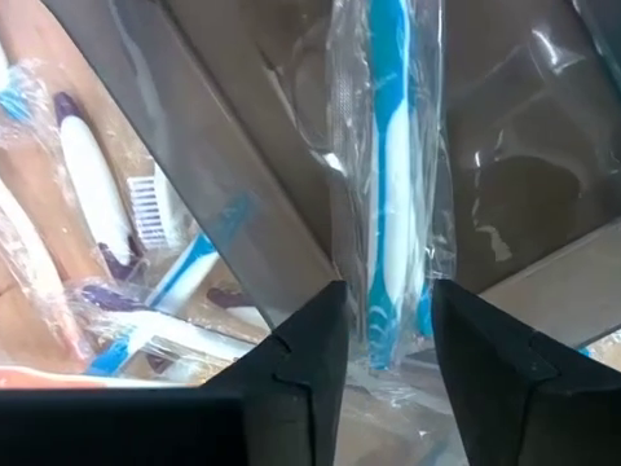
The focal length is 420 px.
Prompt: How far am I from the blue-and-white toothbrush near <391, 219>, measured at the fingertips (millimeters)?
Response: 25

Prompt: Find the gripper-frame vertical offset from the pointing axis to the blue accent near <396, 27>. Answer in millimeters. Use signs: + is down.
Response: -67

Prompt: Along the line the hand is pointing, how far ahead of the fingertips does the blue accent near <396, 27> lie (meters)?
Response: 0.032

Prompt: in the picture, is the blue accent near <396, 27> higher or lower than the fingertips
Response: higher

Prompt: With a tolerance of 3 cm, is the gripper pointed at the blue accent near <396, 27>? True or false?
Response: false

